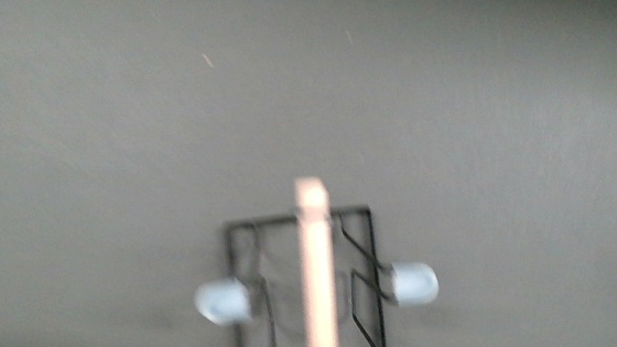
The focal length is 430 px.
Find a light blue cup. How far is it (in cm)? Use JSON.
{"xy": [417, 288], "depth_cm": 39.7}
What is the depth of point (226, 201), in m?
0.388
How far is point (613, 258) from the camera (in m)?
0.409
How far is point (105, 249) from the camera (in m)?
0.380
